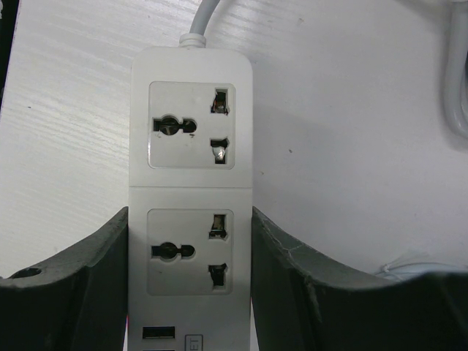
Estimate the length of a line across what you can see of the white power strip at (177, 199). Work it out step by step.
Physical size ≈ 4.7 cm
Endpoints: (129, 199), (251, 199)
Apparent size = 251 − 129 = 122 px
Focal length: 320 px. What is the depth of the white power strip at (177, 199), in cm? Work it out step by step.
Distance = focal length × physical size / apparent size = 320 × 4.7 / 122 = 12.3 cm
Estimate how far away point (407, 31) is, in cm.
16.7
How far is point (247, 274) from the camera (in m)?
0.123
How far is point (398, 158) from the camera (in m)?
0.182
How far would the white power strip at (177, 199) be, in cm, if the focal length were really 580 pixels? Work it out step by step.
Distance = focal length × physical size / apparent size = 580 × 4.7 / 122 = 22.3 cm
